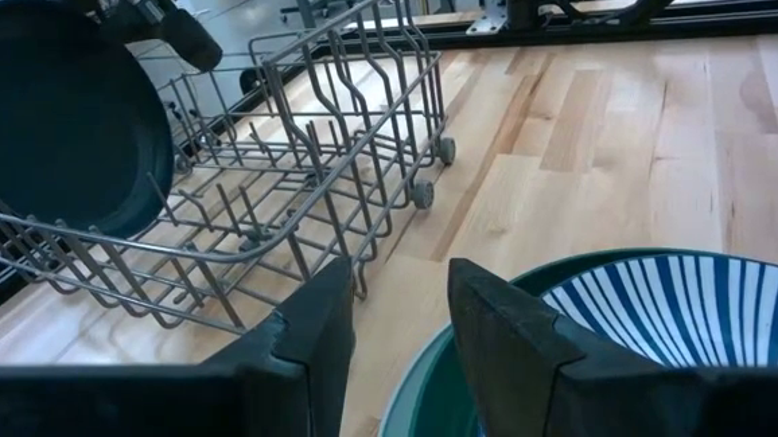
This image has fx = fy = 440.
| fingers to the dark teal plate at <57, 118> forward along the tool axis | 25.0 cm. |
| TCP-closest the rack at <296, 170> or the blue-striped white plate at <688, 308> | The blue-striped white plate. |
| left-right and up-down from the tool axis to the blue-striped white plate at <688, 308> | 15.9 cm right / 7.4 cm down. |
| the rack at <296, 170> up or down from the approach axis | Down. |
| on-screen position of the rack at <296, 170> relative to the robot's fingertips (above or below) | Above. |
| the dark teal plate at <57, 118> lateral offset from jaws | 25.6 cm left. |
